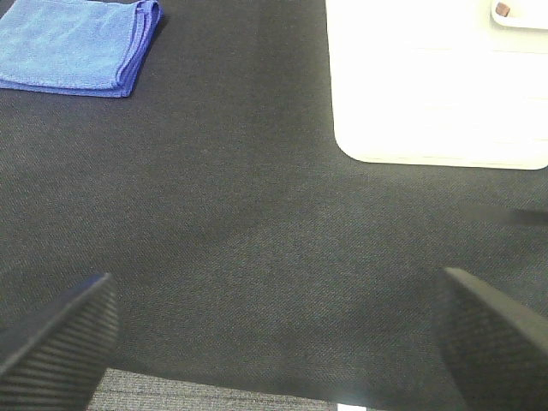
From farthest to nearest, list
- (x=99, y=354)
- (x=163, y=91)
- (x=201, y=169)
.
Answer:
(x=163, y=91) > (x=201, y=169) > (x=99, y=354)

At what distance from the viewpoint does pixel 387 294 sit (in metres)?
0.341

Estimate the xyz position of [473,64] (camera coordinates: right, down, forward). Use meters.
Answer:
(0.131, -0.083, 0.286)

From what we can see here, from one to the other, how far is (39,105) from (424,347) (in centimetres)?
43.4

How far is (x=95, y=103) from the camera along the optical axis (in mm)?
457

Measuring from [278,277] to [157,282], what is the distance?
0.097 metres

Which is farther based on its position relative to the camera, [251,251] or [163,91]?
[163,91]

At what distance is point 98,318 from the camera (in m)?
0.103

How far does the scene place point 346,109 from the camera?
0.369 m

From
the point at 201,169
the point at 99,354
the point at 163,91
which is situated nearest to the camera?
the point at 99,354

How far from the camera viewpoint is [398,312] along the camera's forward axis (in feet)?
1.092

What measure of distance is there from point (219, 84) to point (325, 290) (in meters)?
0.260

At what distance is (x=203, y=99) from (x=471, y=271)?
309 mm

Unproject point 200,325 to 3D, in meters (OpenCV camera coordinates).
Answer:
(-0.056, 0.102, 0.326)

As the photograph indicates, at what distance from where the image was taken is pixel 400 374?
307 mm

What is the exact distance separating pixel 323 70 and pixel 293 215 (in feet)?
0.645

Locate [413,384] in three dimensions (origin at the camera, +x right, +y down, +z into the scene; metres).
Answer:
(0.098, 0.136, 0.304)

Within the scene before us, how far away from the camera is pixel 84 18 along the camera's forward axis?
51.3cm

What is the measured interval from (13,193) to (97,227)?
0.297ft

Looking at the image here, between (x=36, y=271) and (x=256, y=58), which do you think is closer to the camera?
(x=36, y=271)

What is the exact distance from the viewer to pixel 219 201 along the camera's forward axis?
389 millimetres

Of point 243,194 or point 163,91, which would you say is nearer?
point 243,194

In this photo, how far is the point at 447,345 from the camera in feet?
0.357
